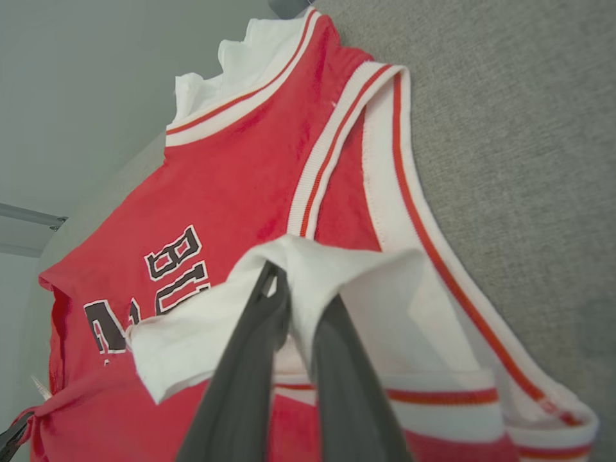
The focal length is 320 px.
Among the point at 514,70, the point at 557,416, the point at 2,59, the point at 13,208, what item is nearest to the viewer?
the point at 557,416

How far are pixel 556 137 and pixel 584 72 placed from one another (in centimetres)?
2.4

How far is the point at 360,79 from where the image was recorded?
0.150 m

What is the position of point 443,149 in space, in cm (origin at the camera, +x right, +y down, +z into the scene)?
(5.1, -3.1, 12.4)

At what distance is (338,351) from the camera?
0.216 feet

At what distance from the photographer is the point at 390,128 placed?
13.9cm

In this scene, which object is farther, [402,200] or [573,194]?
[402,200]

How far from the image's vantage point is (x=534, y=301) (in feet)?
0.320

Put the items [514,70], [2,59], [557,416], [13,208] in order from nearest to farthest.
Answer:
1. [557,416]
2. [514,70]
3. [2,59]
4. [13,208]

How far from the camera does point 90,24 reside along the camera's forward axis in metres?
0.439

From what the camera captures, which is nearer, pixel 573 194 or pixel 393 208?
pixel 573 194

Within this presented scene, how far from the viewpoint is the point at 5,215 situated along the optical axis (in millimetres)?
823

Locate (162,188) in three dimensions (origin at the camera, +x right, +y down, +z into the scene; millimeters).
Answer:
(-119, -34, 249)

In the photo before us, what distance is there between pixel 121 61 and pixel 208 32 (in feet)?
0.530

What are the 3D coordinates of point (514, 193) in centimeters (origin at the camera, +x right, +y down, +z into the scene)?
(6.7, -1.2, 10.7)

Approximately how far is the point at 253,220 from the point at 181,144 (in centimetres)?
10.6

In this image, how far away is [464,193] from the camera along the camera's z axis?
0.116 meters

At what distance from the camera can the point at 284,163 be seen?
0.166 meters

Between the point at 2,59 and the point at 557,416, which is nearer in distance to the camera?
the point at 557,416

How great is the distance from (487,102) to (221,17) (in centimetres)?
49.5

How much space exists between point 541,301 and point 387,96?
0.100 m

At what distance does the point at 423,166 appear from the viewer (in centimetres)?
12.7

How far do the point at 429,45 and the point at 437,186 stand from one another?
0.068m
